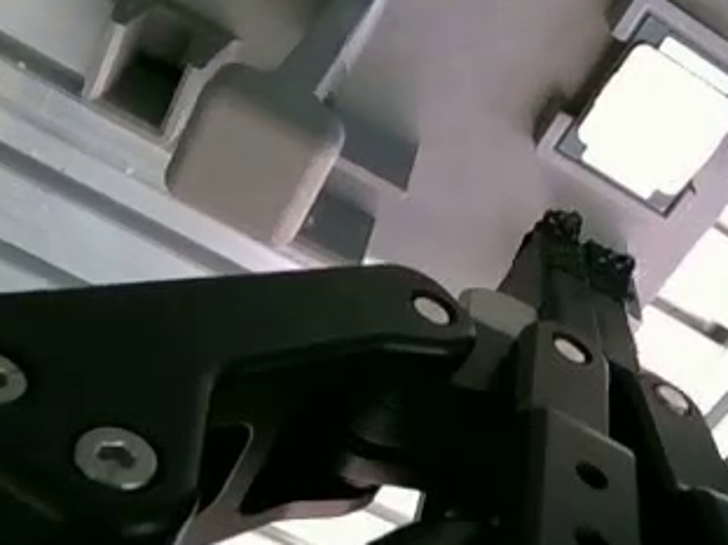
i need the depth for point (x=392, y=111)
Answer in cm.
33.2
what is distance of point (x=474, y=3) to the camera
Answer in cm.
31.1
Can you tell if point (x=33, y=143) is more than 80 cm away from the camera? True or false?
false
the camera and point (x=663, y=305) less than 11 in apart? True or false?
false
